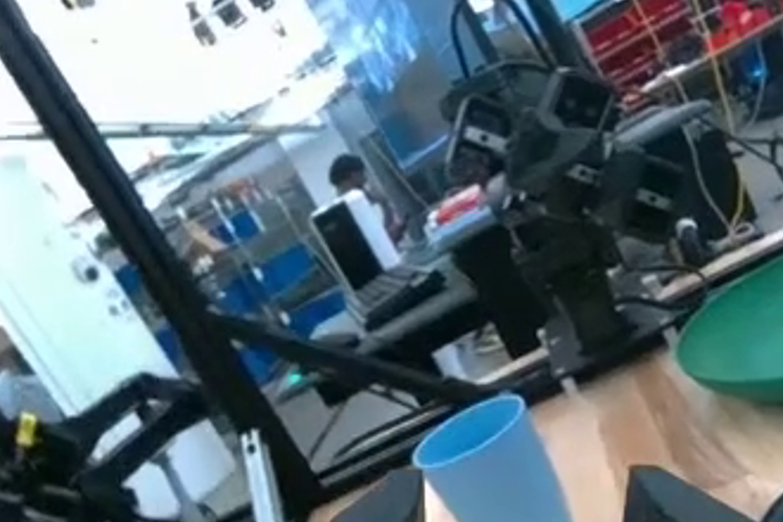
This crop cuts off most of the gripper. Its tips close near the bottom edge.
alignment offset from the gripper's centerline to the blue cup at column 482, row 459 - 0.9 centimeters right / 15.6 centimeters down
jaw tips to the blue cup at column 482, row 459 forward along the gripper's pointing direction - 31.5 centimeters
